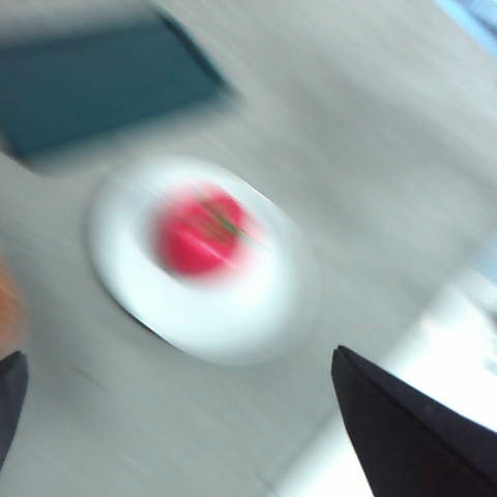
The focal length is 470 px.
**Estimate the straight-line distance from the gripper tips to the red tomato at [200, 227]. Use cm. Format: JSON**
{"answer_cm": 25.6}

